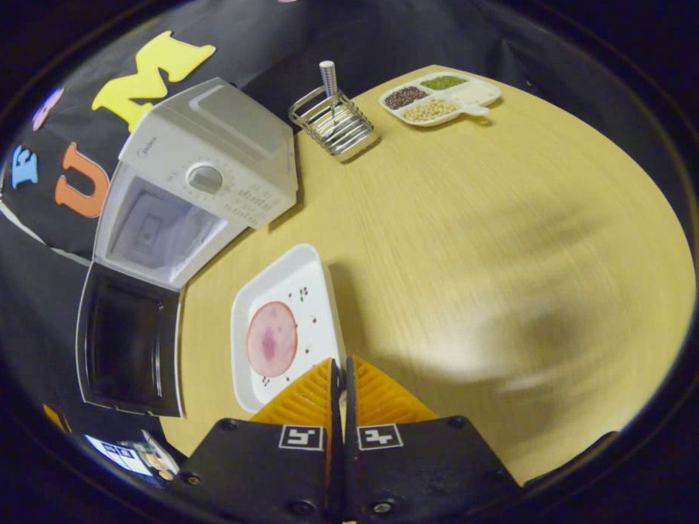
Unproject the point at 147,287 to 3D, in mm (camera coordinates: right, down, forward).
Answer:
(-439, 59, 383)

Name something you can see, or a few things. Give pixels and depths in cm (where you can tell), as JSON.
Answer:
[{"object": "wire utensil holder", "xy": [332, 119]}, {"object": "microwave", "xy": [205, 186], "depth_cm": 23.7}, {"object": "white square plate", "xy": [294, 291], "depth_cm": 21.8}]

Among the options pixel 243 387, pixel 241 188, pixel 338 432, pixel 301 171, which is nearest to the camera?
pixel 338 432

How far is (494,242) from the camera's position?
6.79 inches

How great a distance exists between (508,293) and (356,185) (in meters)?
0.220

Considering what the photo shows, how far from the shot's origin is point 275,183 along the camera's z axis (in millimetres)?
277

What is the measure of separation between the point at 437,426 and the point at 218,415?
37.2cm

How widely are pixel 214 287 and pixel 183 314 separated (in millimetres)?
164

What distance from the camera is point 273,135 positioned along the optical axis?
331 mm

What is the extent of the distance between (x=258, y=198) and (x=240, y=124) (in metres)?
0.131

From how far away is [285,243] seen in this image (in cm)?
31.4

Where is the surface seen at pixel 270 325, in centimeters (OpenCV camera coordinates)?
(-7.7, 7.1, 21.9)

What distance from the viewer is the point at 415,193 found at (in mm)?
235

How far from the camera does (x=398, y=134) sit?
283mm

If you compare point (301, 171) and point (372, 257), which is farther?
point (301, 171)

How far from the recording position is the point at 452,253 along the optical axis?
190 mm

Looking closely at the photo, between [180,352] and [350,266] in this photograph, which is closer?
[350,266]

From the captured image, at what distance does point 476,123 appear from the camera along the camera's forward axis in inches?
8.62
